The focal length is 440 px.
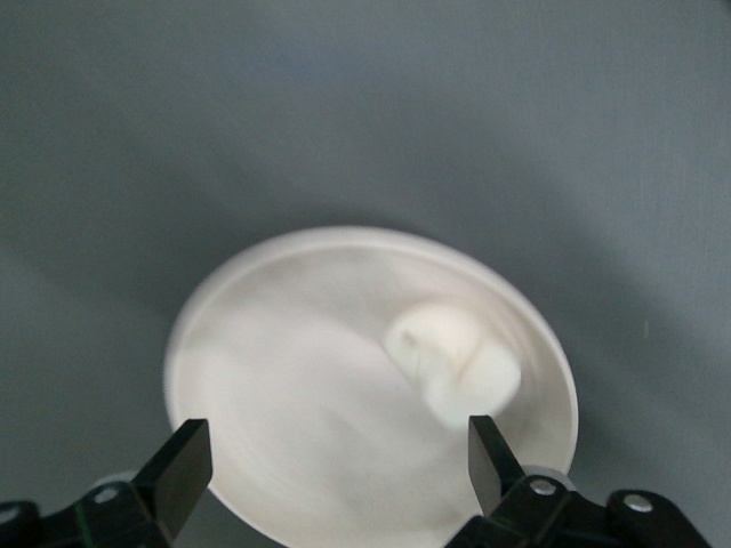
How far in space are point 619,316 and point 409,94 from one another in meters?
0.142

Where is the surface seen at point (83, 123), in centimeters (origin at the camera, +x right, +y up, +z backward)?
(-13.6, 7.4, -20.9)

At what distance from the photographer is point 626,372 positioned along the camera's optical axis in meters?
0.219

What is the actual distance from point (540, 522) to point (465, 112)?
153 mm

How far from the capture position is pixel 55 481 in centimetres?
30.4

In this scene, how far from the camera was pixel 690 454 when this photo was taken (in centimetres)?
23.1

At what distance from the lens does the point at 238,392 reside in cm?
23.7

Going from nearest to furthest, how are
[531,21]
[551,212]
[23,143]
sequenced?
[531,21], [551,212], [23,143]

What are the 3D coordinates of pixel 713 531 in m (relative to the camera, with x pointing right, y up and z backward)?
(0.192, -0.141, -0.246)

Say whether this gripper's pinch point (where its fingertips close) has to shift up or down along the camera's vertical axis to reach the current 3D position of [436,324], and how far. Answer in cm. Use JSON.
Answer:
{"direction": "up", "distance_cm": 4.0}

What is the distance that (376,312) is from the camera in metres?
0.218

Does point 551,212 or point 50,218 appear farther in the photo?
point 50,218

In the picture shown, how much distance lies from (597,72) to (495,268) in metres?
0.090

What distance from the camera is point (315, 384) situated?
23.9 cm

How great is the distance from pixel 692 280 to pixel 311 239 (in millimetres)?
175

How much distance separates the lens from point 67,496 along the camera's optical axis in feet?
1.011

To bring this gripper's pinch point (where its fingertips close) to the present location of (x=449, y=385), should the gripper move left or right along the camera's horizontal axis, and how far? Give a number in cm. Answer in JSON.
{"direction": "right", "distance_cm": 5.2}

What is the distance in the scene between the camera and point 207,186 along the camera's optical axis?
0.213m

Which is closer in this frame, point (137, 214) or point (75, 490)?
point (137, 214)

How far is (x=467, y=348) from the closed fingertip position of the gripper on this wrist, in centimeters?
8.4

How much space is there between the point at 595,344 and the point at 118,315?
0.835 ft

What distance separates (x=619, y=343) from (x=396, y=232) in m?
0.121

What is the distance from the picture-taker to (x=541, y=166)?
7.46 inches

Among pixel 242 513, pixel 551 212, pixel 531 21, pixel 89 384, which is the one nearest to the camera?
pixel 531 21

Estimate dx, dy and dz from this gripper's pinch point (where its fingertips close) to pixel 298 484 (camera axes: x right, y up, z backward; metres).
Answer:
(-0.031, -0.058, -0.092)

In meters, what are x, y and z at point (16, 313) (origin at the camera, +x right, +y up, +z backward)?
(-0.206, -0.020, -0.256)

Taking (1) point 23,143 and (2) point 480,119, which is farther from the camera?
(1) point 23,143
